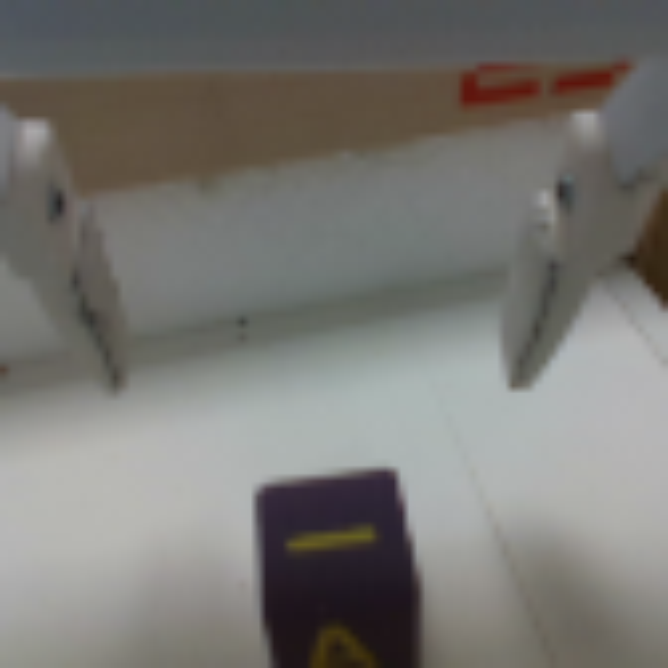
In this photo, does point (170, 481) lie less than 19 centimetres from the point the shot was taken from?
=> No
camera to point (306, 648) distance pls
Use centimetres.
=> 18.2 centimetres
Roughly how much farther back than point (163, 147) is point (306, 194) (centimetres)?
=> 3.6 centimetres
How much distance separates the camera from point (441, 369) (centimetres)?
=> 27.4 centimetres
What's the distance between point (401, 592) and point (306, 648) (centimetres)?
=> 2.4 centimetres
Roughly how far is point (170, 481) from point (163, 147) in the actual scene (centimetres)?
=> 9.7 centimetres
